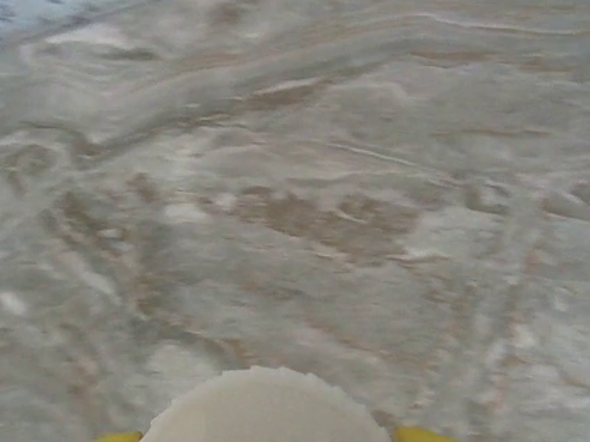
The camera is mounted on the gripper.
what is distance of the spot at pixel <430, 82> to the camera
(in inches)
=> roughly 14.3 inches
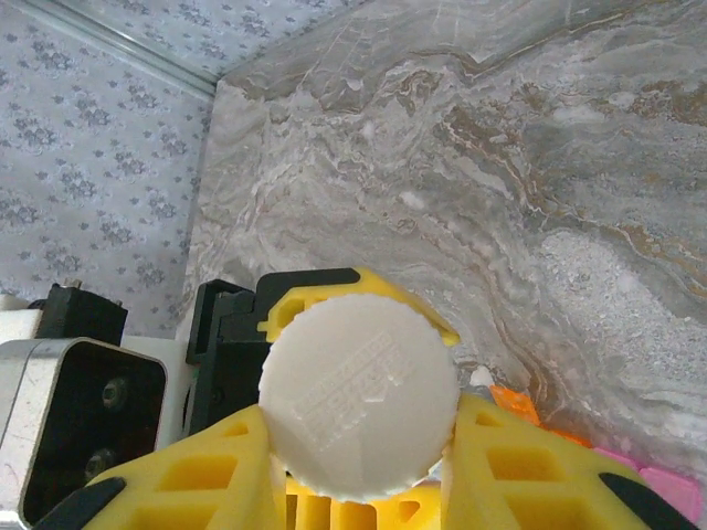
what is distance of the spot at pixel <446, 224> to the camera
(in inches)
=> roughly 15.6 inches
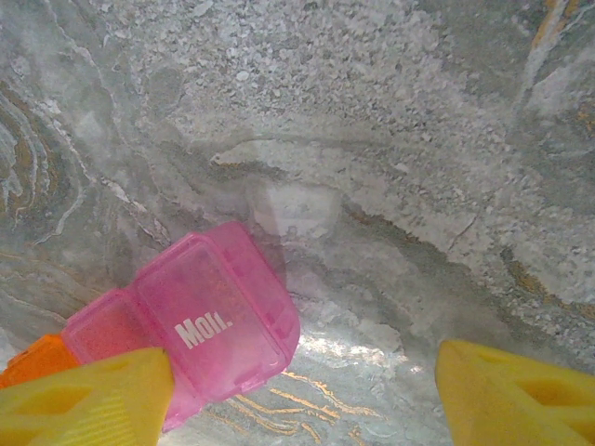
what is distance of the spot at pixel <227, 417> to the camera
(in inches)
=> roughly 4.7 inches
